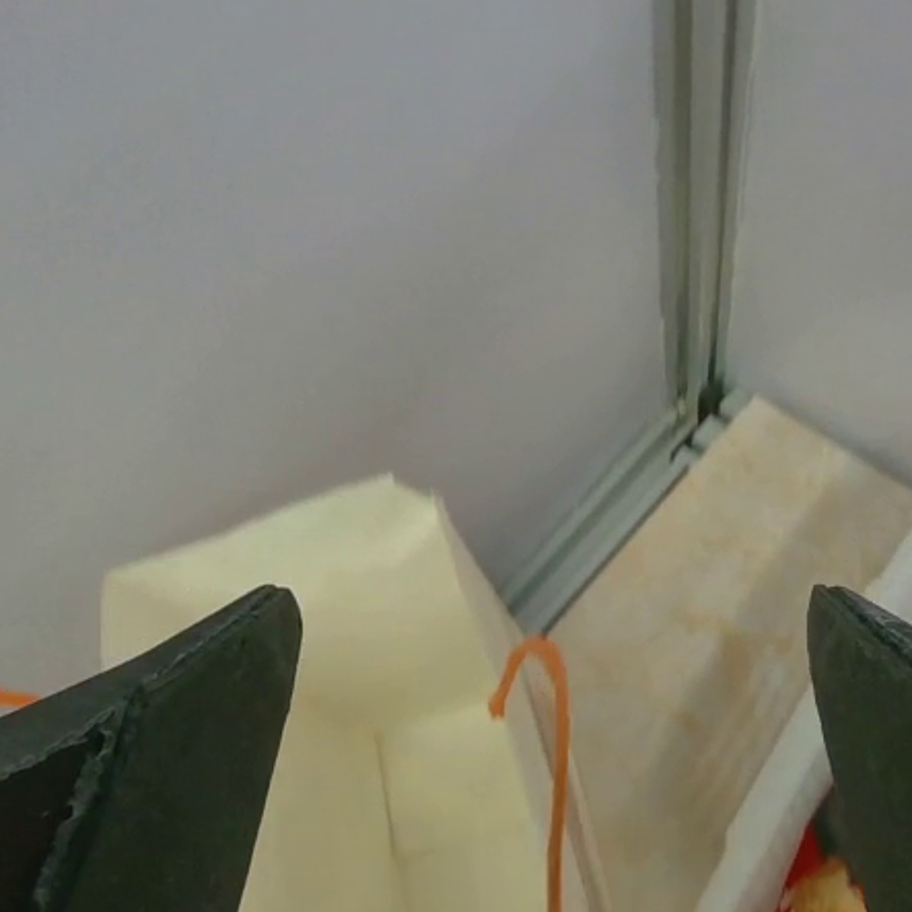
Q1. Which direction, left or right, aligns the end effector with the paper bag near x=398, y=886?
A. right B. left
A1. B.

Q2. Given the gripper's current pointing direction, how far ahead of the fingertips is the paper bag near x=398, y=886?
A. 69 millimeters B. 145 millimeters
A2. A.

